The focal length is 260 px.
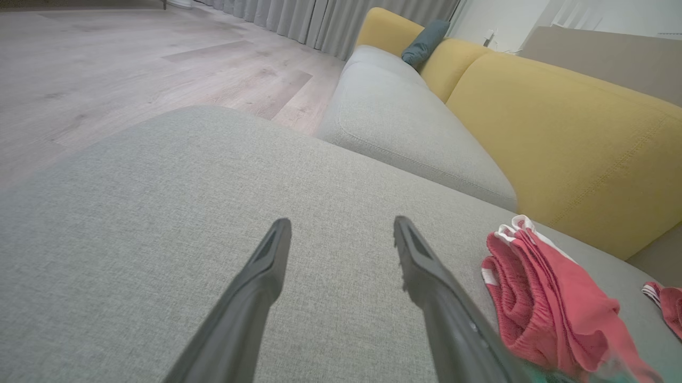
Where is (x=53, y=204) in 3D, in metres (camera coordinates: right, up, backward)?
(-0.229, -0.001, -0.195)

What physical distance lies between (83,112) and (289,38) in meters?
3.10

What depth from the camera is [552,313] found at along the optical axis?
200 mm

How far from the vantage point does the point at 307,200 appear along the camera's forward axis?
28.6 centimetres

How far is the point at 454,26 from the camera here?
278.6cm

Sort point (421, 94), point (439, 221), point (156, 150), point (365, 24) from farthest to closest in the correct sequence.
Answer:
point (365, 24), point (421, 94), point (439, 221), point (156, 150)

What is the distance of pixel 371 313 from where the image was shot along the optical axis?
0.21 meters

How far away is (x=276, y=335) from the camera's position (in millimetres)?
174

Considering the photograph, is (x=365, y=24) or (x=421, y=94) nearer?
(x=421, y=94)

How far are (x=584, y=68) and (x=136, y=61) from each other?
207.3 cm

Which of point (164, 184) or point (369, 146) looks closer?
point (164, 184)

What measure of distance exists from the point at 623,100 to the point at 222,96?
4.880 ft

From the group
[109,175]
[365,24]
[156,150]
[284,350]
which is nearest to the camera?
[284,350]

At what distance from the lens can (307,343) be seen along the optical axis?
176 mm

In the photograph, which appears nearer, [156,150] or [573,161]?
[156,150]

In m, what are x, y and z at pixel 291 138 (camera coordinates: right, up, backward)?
(-0.078, 0.103, -0.410)

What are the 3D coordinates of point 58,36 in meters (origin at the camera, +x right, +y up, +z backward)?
(-1.407, 0.832, -1.191)

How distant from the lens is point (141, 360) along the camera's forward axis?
5.60 inches

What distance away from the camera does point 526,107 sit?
2.798 feet

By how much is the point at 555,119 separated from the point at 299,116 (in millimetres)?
1137

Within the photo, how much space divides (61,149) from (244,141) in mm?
742

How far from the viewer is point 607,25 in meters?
1.28

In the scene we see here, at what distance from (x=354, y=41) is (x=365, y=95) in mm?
3047
